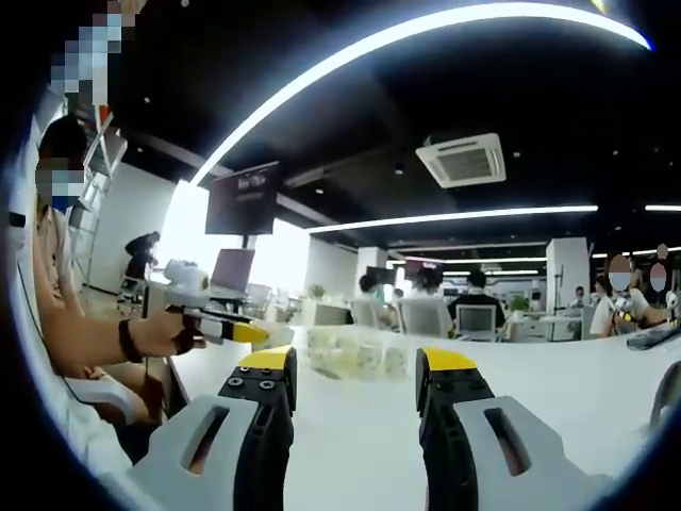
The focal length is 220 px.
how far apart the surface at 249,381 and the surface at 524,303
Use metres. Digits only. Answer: 3.51
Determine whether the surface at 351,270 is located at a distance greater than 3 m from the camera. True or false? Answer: True.
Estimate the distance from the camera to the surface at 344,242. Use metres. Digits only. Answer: 6.66
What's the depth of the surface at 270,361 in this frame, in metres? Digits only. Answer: 0.09
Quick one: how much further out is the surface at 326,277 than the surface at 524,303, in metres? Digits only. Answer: 3.72
